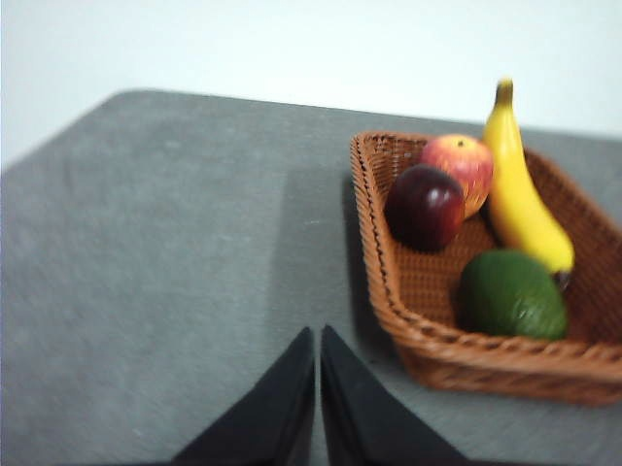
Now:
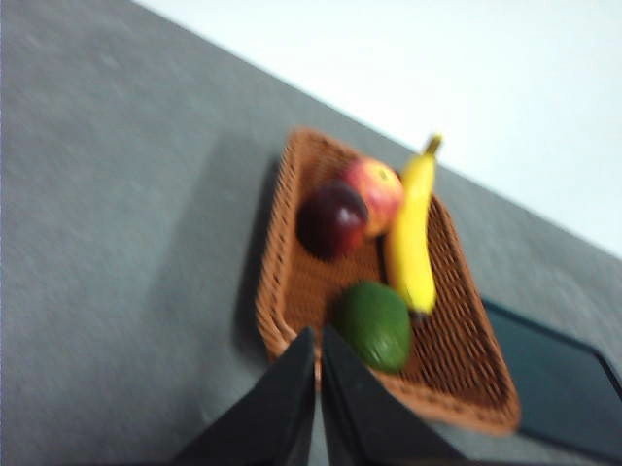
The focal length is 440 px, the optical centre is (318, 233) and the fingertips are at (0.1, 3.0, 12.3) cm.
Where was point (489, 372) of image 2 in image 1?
out of view
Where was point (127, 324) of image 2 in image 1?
[253, 364]
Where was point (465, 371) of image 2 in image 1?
out of view
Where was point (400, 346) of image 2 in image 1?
[554, 309]
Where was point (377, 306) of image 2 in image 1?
[508, 271]
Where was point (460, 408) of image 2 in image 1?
out of view
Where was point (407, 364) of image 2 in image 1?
[569, 327]
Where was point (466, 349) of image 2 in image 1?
out of view
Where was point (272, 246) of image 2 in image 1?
[368, 242]
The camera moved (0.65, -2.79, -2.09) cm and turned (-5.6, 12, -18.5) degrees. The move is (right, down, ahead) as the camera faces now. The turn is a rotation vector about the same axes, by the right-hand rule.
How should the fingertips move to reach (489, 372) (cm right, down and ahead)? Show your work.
Match in image 1: out of view, so can't triangulate
Estimated depth: about 32.3 cm
Right of the camera: about 12.4 cm
Down from the camera: about 10.1 cm
From the fingertips = (right, down, depth) - fingertips = (12.4, 10.1, 32.3) - (0.1, 3.0, 12.3) = (12.3, 7.1, 20.0) cm
Between the fingers? no
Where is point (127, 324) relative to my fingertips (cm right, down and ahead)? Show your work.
Match in image 1: (253, 364)
Lens distortion: small
Corrected for the turn = (253, 364) rotated by (5.6, -12, 18.5) degrees = (125, 282)
Parallax in y = 282 - 324 = -42 px
Pixels from centre = 282 - 233 = 49 px
Depth = (focal length * move down - pixels from centre * move ahead) / parallax = (440 * (-2.79) - 49 * (-2.09)) / (-42) = (-1227.6 - (-102.41)) / (-42) = -1125.19 / (-42) = 26.8 cm
Right of the camera = (x - centre x) * depth / focal length = (127 - 318) * 26.8 / 440 = -11.6 cm
Down from the camera = (y - centre y) * depth / focal length = (324 - 233) * 26.8 / 440 = 5.5 cm
From the fingertips = (right, down, depth) - fingertips = (-11.6, 5.5, 26.8) - (0.1, 3.0, 12.3) = (-11.7, 2.5, 14.5) cm
Between the fingers? no
